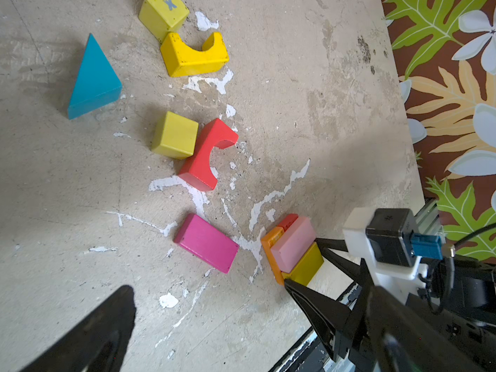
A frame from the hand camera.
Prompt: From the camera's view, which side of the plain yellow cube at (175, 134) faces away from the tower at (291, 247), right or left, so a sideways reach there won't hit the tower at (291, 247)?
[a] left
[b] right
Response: [a]

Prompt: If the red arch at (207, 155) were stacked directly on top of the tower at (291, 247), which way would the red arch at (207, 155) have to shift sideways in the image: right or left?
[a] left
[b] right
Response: [b]

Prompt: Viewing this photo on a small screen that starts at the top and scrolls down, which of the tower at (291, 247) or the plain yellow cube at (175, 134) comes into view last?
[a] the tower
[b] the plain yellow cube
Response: [a]

